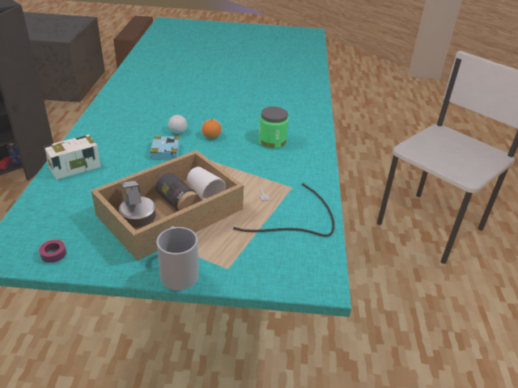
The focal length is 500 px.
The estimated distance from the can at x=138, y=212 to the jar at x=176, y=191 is 10.1 cm.
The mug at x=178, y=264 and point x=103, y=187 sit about 32.1 cm from each other.
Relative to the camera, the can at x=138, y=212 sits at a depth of 117.0 cm.
